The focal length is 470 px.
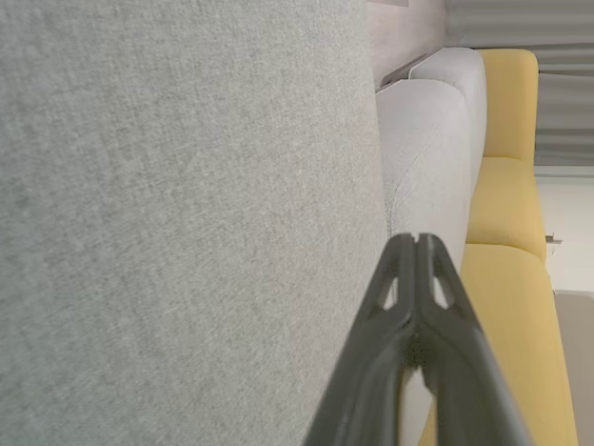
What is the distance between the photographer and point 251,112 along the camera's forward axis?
200 millimetres

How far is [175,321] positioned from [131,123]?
0.213 feet

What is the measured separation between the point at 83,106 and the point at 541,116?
12.048 feet

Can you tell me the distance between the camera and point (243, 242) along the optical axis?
19.9 cm

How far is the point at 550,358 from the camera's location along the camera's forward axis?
1.097 metres

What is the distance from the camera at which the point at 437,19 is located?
2918 millimetres

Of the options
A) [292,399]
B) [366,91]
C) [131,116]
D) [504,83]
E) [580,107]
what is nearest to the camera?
[131,116]

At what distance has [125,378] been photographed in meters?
0.152

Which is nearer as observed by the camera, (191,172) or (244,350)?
(191,172)

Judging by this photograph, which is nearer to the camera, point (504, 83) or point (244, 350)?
point (244, 350)

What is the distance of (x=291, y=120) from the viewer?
0.229 meters

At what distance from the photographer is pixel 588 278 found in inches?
73.39

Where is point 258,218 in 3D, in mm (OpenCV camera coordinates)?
(-15, -2, 208)

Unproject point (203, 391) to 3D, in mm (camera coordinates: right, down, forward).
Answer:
(-33, 61, 182)

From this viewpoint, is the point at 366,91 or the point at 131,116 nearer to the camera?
the point at 131,116

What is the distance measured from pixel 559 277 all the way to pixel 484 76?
1.140 m

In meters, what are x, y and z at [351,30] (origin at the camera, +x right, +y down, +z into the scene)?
(0.036, -0.131, 0.314)

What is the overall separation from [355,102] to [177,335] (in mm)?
208

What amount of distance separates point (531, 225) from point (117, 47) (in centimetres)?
191.4

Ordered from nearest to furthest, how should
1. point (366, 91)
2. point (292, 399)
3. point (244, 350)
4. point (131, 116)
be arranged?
point (131, 116) < point (244, 350) < point (292, 399) < point (366, 91)

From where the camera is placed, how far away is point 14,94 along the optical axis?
12.1 cm

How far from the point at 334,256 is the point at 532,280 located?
136.7 centimetres

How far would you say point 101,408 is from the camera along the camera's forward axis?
0.146 m
